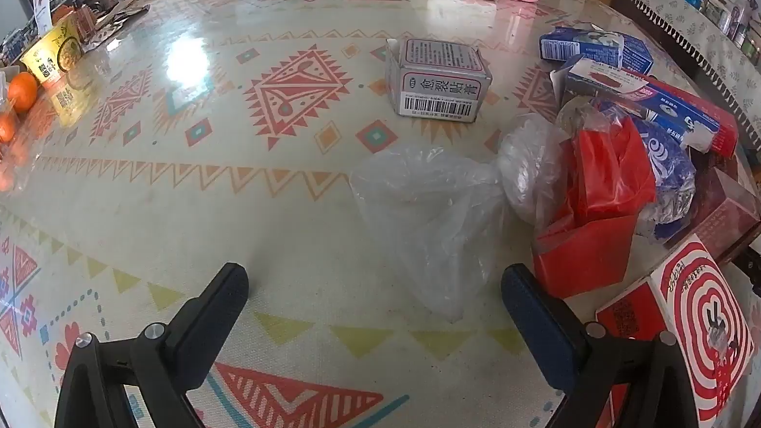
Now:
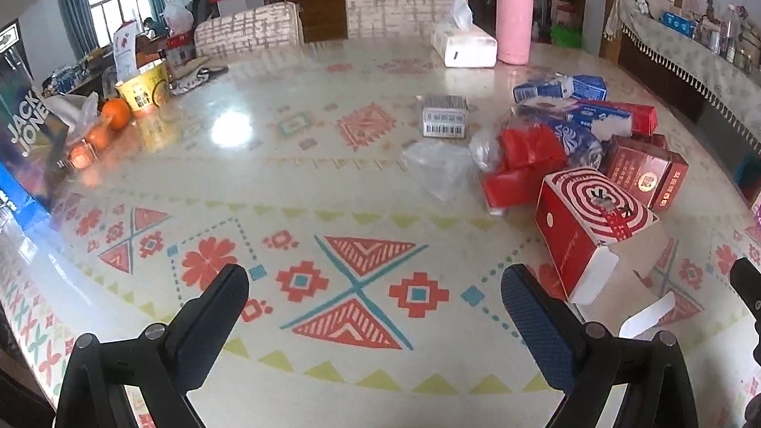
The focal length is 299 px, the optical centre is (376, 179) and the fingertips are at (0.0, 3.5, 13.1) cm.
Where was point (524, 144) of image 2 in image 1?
[608, 164]
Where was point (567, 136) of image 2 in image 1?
[655, 154]
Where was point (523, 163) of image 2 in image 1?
[603, 205]
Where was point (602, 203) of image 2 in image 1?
[717, 341]
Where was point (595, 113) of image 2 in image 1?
[678, 113]
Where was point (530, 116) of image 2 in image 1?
[588, 99]
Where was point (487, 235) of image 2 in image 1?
[520, 364]
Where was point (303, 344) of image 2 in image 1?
out of view
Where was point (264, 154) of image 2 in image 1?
[137, 154]
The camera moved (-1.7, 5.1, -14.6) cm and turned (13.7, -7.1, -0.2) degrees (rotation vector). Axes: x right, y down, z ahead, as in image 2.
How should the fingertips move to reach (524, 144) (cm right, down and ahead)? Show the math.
Same point in image 1: (608, 164)
Lens distortion: too large to triangulate
Depth by eye: about 22.5 cm
Right of the camera: about 12.3 cm
Down from the camera: about -2.9 cm
From the fingertips = (right, down, depth) - fingertips = (12.3, -2.9, 22.5) - (0.0, 3.5, 13.1) = (12.3, -6.4, 9.4) cm
Between the fingers? no
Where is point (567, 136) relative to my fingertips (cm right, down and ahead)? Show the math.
Same point in image 1: (655, 154)
Lens distortion: too large to triangulate
Depth by eye: about 23.2 cm
Right of the camera: about 17.7 cm
Down from the camera: about -4.0 cm
From the fingertips = (right, down, depth) - fingertips = (17.7, -4.0, 23.2) - (0.0, 3.5, 13.1) = (17.7, -7.5, 10.1) cm
Between the fingers? no
